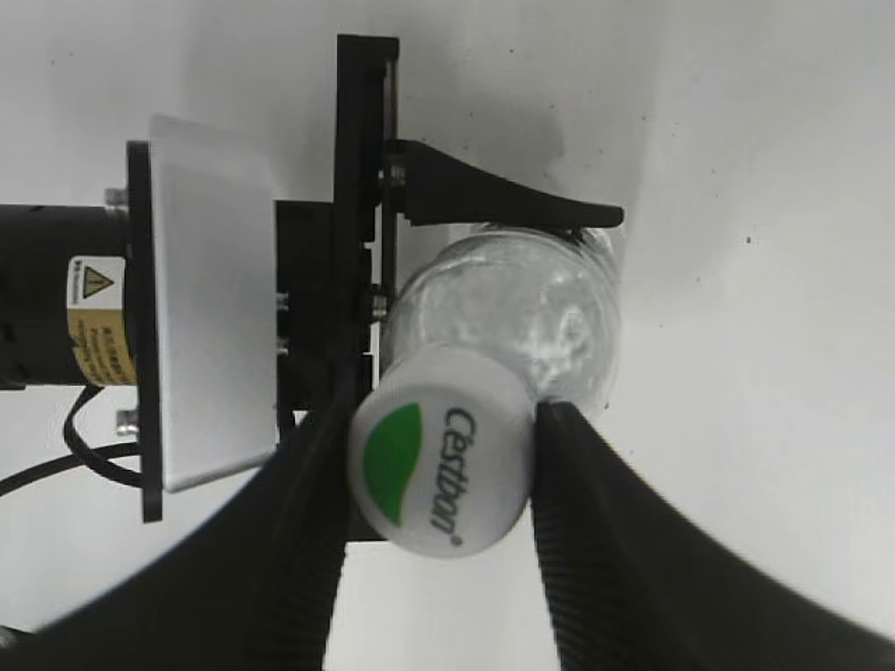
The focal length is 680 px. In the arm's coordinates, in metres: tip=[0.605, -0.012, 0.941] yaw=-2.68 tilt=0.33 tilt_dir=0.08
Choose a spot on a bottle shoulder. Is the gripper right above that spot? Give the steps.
Bottle shoulder: at (518, 299)
Going straight down, the gripper lands at: (444, 453)
Error right in the picture: about 0.002 m
Error up in the picture: about 0.013 m
Picture right, in the arm's axes = (cos(yaw), sin(yaw)) = (cos(-2.68), sin(-2.68)) = (-0.895, -0.445)
Picture up, in the arm's axes = (-sin(yaw), cos(yaw)) = (0.445, -0.895)
Move = error right * picture right + error up * picture up = 0.002 * (-0.895, -0.445) + 0.013 * (0.445, -0.895) = (0.004, -0.013) m
New position = tip + move = (0.605, -0.012) + (0.004, -0.013) = (0.609, -0.025) m
Length of the move = sqrt(0.004^2 + (-0.013)^2) = 0.014 m
Lined up (within 0.02 m)? 0.014 < 0.02, so yes
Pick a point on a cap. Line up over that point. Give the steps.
Cap: at (441, 469)
Going straight down, the gripper lands at: (444, 453)
Error right in the picture: about 0.003 m
Error up in the picture: about 0.004 m
Picture right, in the arm's axes = (cos(yaw), sin(yaw)) = (cos(-2.68), sin(-2.68)) = (-0.895, -0.445)
Picture up, in the arm's axes = (-sin(yaw), cos(yaw)) = (0.445, -0.895)
Move = error right * picture right + error up * picture up = 0.003 * (-0.895, -0.445) + 0.004 * (0.445, -0.895) = (-0.001, -0.005) m
New position = tip + move = (0.605, -0.012) + (-0.001, -0.005) = (0.604, -0.017) m
Length of the move = sqrt((-0.001)^2 + (-0.005)^2) = 0.005 m
Lined up to begin with (within 0.02 m)? 0.005 < 0.02, so yes
